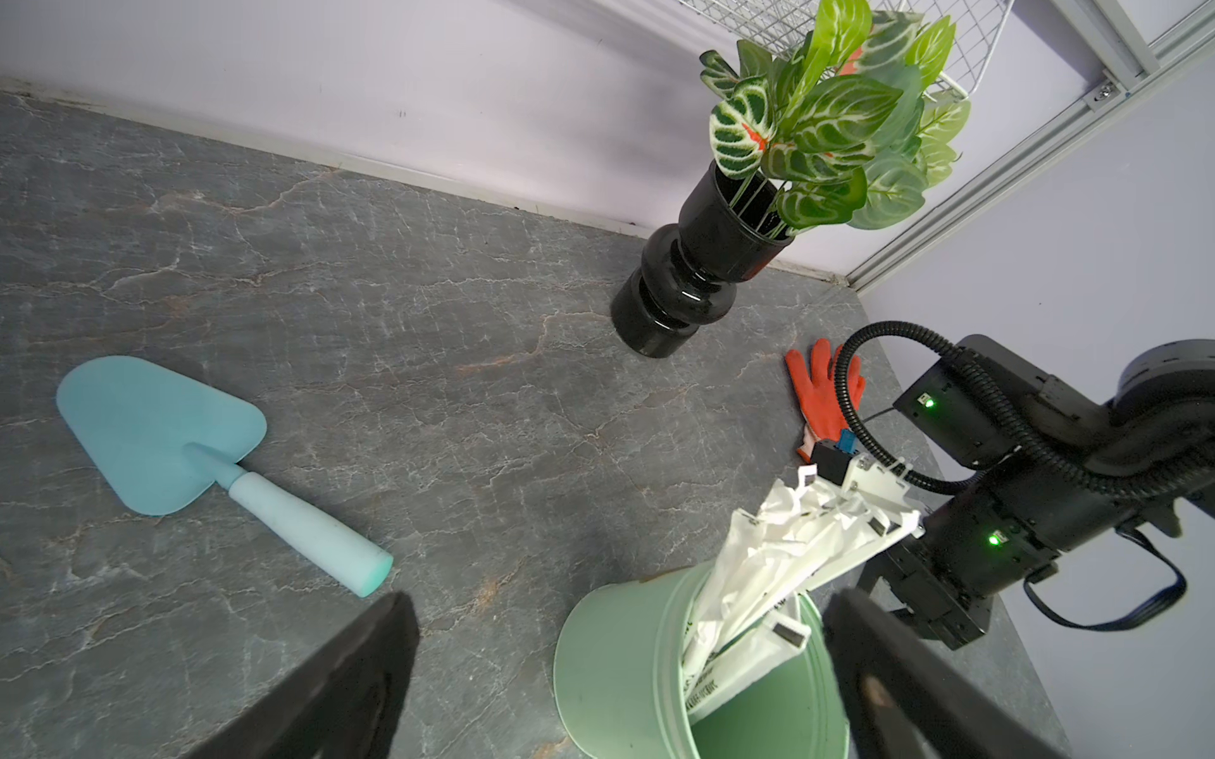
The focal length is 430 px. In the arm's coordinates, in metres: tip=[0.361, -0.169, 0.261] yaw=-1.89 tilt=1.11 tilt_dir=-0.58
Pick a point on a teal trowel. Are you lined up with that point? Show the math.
Teal trowel: at (166, 433)
Going straight down, the gripper lands at: (441, 651)
Error right in the image ≈ -0.180 m
Error up in the image ≈ 0.103 m
Image right, in the arm's axes = (cos(yaw), sin(yaw)) = (cos(-1.89), sin(-1.89)) = (-0.314, -0.949)
Image up, in the arm's axes = (-sin(yaw), cos(yaw)) = (0.949, -0.314)
Move = error right × image right + error up × image up = -0.180 × (-0.314, -0.949) + 0.103 × (0.949, -0.314) = (0.154, 0.138) m
Goal = tip + move = (0.361, -0.169) + (0.154, 0.138) = (0.515, -0.031) m
Distance to move = √(0.154² + 0.138²) = 0.207 m
Lined up (within 0.02 m)? 0.207 ≥ 0.02, so no
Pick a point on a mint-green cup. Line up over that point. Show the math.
Mint-green cup: at (617, 673)
Going straight down, the gripper lands at: (441, 651)
Error right in the image ≈ 0.076 m
Error up in the image ≈ -0.012 m
Image right, in the arm's axes = (cos(yaw), sin(yaw)) = (cos(-1.89), sin(-1.89)) = (-0.314, -0.949)
Image up, in the arm's axes = (-sin(yaw), cos(yaw)) = (0.949, -0.314)
Move = error right × image right + error up × image up = 0.076 × (-0.314, -0.949) + (-0.012) × (0.949, -0.314) = (-0.035, -0.068) m
Goal = tip + move = (0.361, -0.169) + (-0.035, -0.068) = (0.326, -0.237) m
Distance to move = √((-0.035)² + (-0.068)²) = 0.076 m
Lined up before moving (within 0.02 m)? 0.076 ≥ 0.02, so no
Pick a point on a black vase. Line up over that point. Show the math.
Black vase: at (702, 254)
Going straight down, the gripper lands at: (441, 651)
Error right in the image ≈ 0.130 m
Error up in the image ≈ 0.259 m
Image right, in the arm's axes = (cos(yaw), sin(yaw)) = (cos(-1.89), sin(-1.89)) = (-0.314, -0.949)
Image up, in the arm's axes = (-sin(yaw), cos(yaw)) = (0.949, -0.314)
Move = error right × image right + error up × image up = 0.130 × (-0.314, -0.949) + 0.259 × (0.949, -0.314) = (0.205, -0.205) m
Goal = tip + move = (0.361, -0.169) + (0.205, -0.205) = (0.566, -0.374) m
Distance to move = √(0.205² + (-0.205)²) = 0.290 m
Lined up before moving (within 0.02 m)? 0.290 ≥ 0.02, so no
